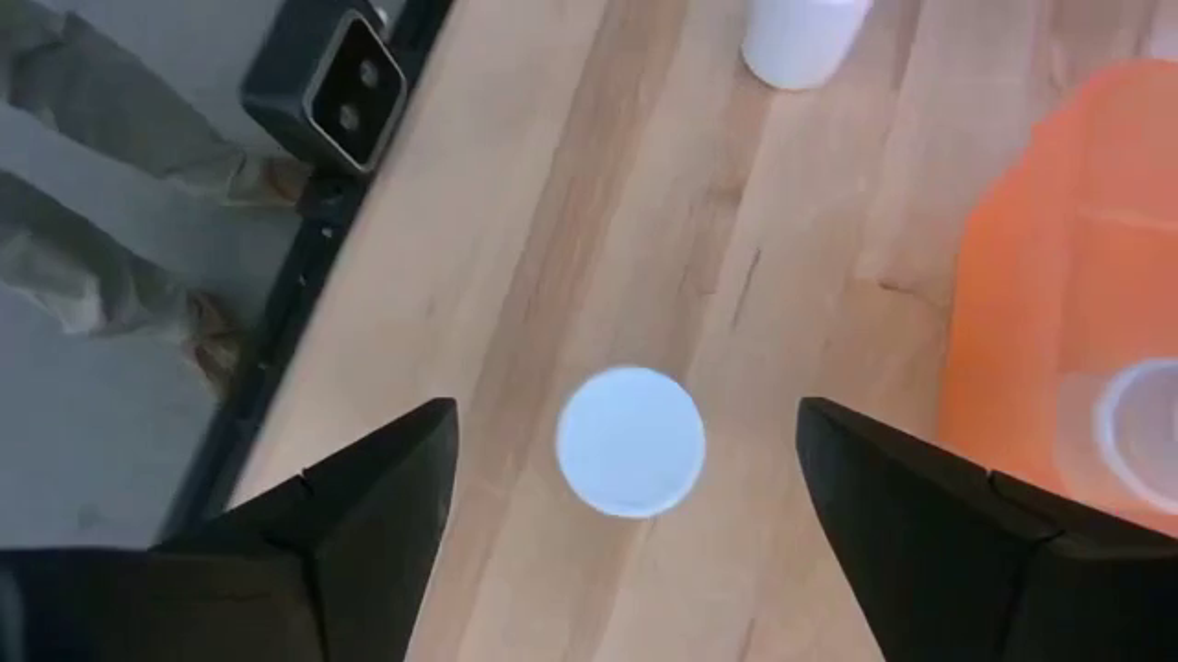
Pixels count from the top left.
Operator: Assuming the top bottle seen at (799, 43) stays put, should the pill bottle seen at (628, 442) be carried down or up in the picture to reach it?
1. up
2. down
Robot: 1
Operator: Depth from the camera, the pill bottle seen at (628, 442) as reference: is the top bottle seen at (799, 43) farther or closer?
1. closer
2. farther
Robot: 2
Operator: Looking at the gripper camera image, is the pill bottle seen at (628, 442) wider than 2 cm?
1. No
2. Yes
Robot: 2
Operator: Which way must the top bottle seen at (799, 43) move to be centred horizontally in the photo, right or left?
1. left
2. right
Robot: 1
